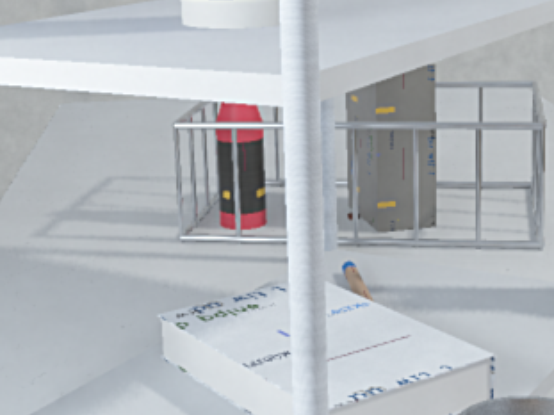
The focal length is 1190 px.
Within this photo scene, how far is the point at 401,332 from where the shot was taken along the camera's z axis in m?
0.735

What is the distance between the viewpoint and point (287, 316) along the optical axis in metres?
0.768

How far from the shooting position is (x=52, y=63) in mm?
511

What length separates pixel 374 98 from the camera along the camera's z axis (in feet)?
3.449

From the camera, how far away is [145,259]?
1.030m

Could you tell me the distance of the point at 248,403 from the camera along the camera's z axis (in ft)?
2.294

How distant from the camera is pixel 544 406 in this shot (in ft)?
1.787

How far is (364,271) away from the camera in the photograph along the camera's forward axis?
941mm

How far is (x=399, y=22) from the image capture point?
0.599 metres
